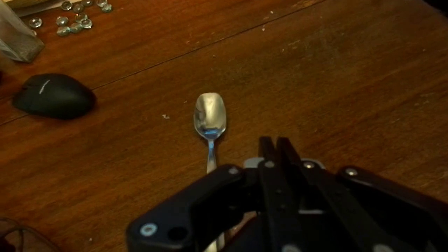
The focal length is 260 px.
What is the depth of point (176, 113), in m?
0.326
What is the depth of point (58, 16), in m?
0.441
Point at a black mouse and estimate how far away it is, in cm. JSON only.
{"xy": [54, 96], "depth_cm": 32.1}
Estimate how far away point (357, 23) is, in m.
0.370
